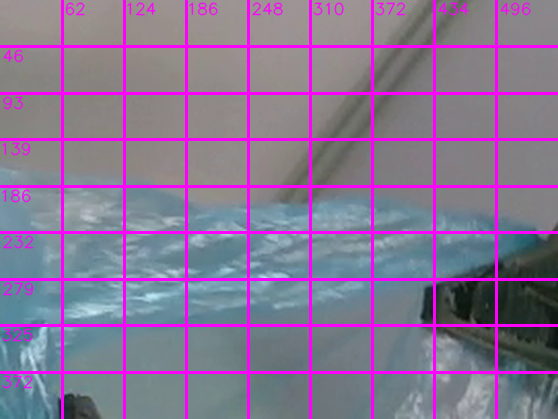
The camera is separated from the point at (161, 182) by 94.5 cm.
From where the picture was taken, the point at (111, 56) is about 77.6 cm away.
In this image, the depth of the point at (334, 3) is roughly 89.0 cm.
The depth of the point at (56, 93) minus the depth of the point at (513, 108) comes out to -15.2 cm.
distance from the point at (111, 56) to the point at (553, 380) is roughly 54.1 cm
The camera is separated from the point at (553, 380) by 33.0 cm.
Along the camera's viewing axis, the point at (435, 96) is 98.2 cm out.
